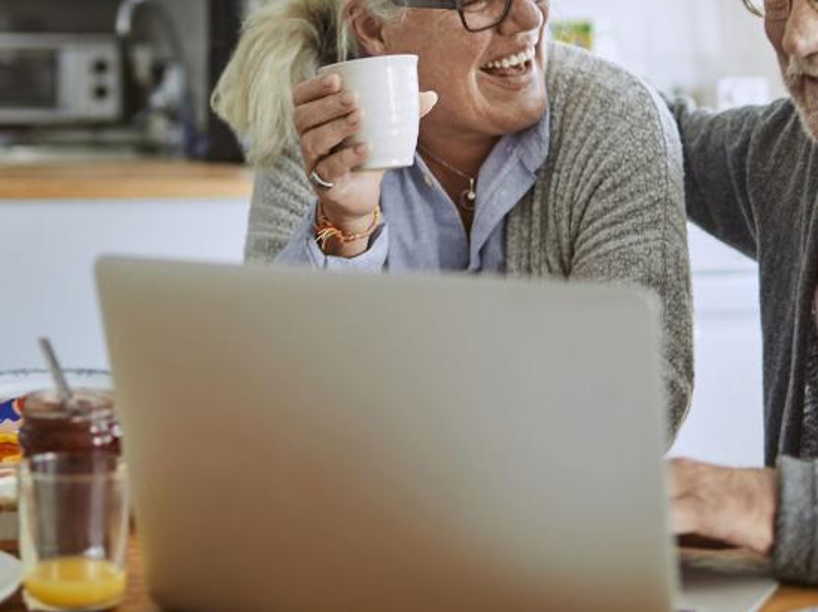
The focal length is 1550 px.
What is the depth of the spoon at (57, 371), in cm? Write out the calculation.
Edges: (42, 336), (69, 406)
Real span across the line of sight: about 5.2 cm
Span in pixels = sqrt((69 - 42)^2 + (406 - 336)^2) = 75 px
Depth = focal length * real span / span in pixels = 1550 * 5.2 / 75 = 107.5 cm
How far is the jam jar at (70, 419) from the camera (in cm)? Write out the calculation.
Edges: (19, 426), (119, 424)
Real span across the line of sight: about 6.8 cm
Span in pixels = sqrt((119 - 19)^2 + (426 - 424)^2) = 100 px
Depth = focal length * real span / span in pixels = 1550 * 6.8 / 100 = 105.4 cm
